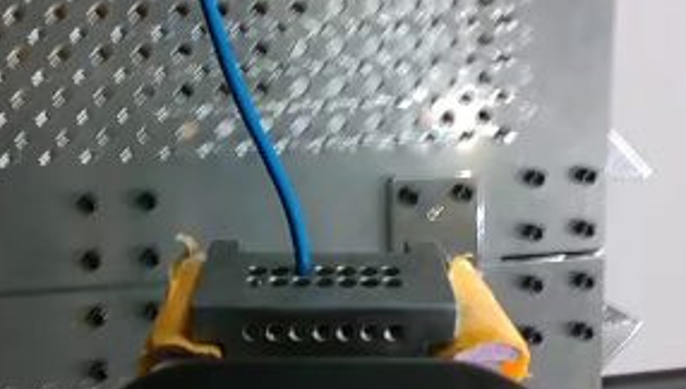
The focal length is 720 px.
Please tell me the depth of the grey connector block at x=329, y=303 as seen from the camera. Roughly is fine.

around 0.11 m

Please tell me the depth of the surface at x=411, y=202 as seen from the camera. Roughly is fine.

around 0.39 m

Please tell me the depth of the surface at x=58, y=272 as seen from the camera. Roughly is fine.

around 0.37 m

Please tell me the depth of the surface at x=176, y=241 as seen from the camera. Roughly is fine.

around 0.38 m

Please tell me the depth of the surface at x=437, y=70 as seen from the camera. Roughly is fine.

around 0.39 m

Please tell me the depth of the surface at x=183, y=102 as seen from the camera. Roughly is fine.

around 0.37 m

